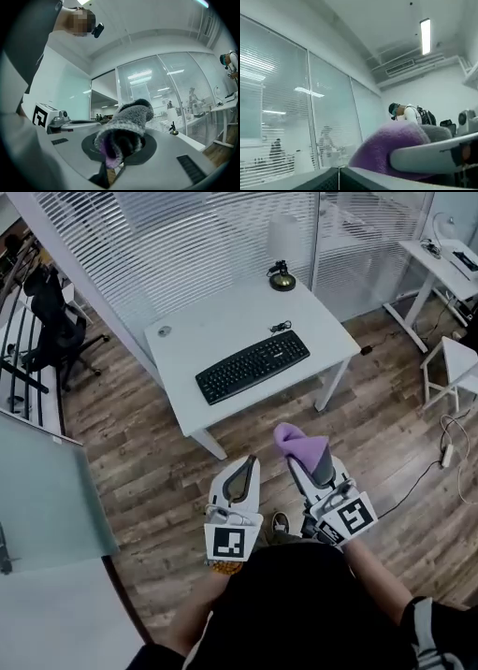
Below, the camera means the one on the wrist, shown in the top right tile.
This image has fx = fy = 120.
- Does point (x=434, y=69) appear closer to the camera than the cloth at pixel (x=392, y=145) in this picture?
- no
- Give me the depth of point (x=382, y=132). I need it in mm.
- I'd estimate 162 mm.
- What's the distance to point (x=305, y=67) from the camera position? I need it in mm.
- About 1358 mm.
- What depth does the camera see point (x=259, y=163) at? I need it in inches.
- 24.0 in from the camera.
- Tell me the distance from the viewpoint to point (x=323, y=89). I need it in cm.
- 153.7 cm.
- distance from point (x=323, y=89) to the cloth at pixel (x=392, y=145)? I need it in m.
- Roughly 1.478 m in a straight line.
